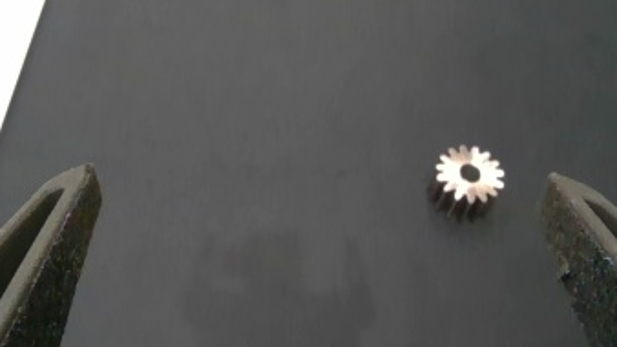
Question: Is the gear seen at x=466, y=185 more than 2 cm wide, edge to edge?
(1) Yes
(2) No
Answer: 1

